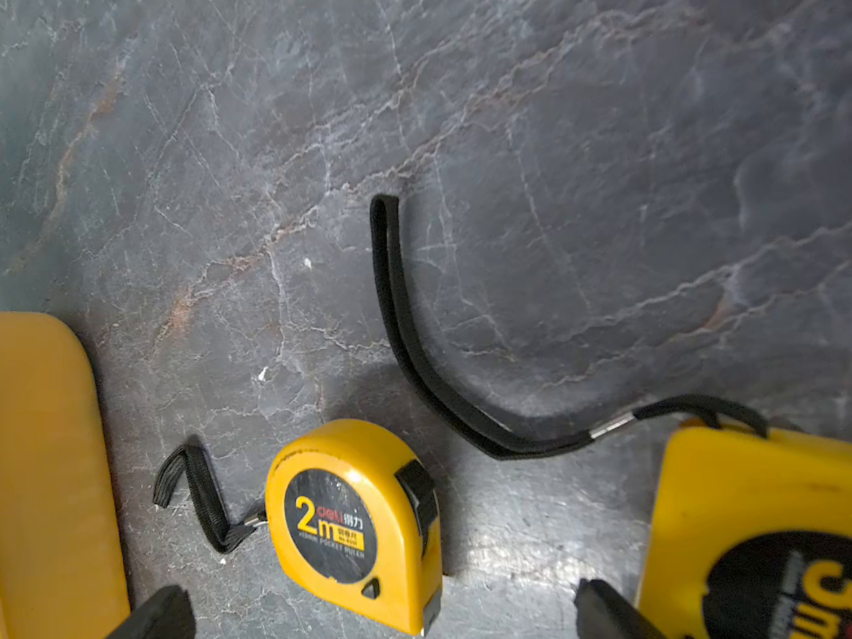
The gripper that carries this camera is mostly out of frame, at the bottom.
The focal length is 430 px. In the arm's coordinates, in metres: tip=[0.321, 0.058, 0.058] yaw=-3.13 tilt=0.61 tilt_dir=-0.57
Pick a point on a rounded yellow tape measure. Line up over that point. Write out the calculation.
Rounded yellow tape measure: pixel (351, 488)
Spot straight below the gripper: (464, 518)
Offset right in the picture ≈ -0.025 m
Offset up in the picture ≈ 0.014 m
Picture right, in the arm's axes = (cos(yaw), sin(yaw)) = (cos(-3.13), sin(-3.13)) = (-1.000, -0.012)
Picture up, in the arm's axes = (-sin(yaw), cos(yaw)) = (0.012, -1.000)
Move = offset right × picture right + offset up × picture up = -0.025 × (-1.000, -0.012) + 0.014 × (0.012, -1.000) = (0.025, -0.014) m
Goal = tip + move = (0.321, 0.058) + (0.025, -0.014) = (0.346, 0.044) m
Distance to move = √(0.025² + (-0.014)²) = 0.029 m
Lined up before moving (within 0.02 m)? 0.029 ≥ 0.02, so no
